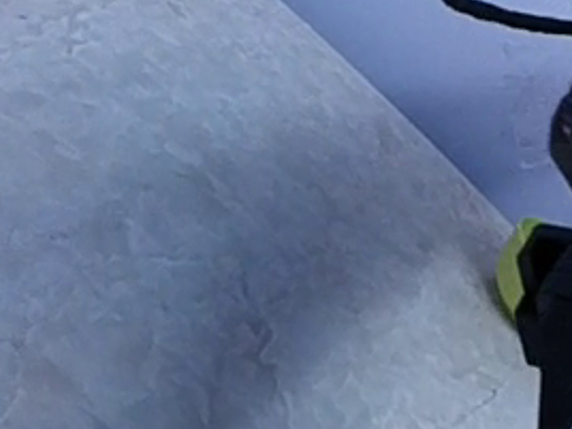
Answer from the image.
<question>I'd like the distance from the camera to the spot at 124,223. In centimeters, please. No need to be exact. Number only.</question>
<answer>37</answer>
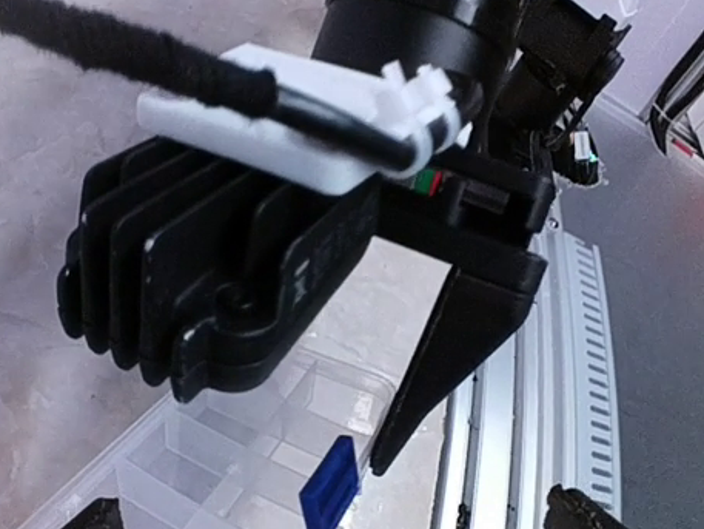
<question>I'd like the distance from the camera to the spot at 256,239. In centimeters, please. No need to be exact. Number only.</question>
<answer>7</answer>
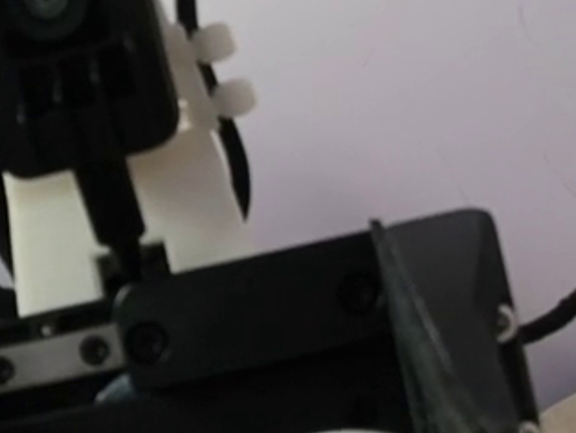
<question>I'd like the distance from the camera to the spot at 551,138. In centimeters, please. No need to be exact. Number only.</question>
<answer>78</answer>
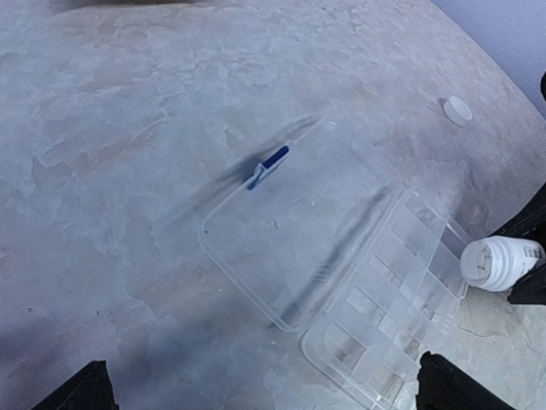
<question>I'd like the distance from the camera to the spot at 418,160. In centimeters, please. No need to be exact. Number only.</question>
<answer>26</answer>
